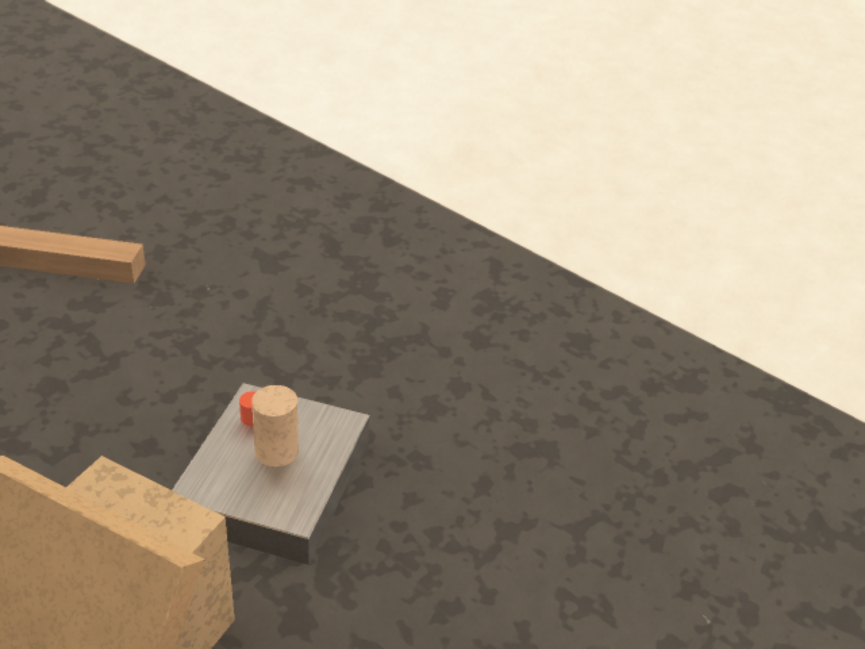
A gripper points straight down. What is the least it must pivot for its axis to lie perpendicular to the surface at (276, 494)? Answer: 0 deg
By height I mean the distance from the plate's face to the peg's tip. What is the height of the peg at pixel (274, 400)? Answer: 2.8 cm
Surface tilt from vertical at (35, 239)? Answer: 90 deg
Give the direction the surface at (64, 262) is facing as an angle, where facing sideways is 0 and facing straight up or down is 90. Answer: 0 deg
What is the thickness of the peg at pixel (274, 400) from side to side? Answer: 1.7 cm
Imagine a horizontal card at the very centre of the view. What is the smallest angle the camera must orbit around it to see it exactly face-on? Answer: 51 deg
